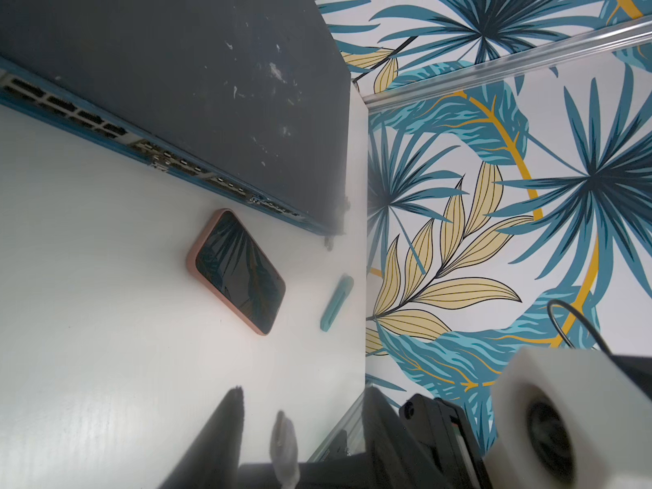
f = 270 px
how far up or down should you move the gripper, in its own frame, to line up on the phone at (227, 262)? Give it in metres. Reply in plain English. Move 0.056 meters down.
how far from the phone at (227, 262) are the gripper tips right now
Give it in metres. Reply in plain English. Around 0.205 meters to the phone at (227, 262).
